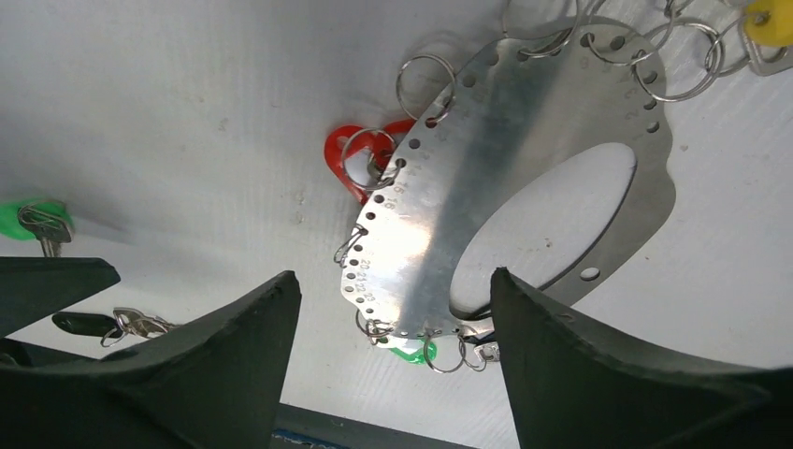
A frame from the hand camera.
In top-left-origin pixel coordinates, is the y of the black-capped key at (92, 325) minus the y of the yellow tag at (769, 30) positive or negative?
positive

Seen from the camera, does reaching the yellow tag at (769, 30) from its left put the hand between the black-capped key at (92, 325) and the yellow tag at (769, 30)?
yes

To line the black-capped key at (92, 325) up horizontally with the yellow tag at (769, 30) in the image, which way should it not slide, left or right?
left

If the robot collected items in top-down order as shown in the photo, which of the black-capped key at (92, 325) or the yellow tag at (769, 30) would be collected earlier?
the yellow tag

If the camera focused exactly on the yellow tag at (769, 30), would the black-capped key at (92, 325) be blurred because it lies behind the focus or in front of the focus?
behind the focus

